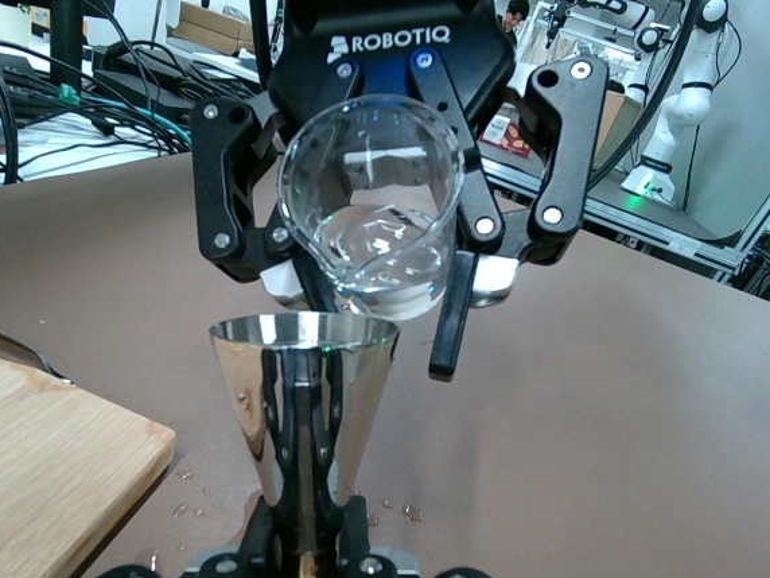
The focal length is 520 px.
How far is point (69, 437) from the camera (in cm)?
22.5
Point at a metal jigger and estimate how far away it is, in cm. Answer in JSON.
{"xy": [304, 373], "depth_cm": 10.4}
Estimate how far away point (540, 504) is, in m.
0.309
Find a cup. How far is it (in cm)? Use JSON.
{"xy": [373, 167], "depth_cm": 17.2}
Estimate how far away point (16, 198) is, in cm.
44.7
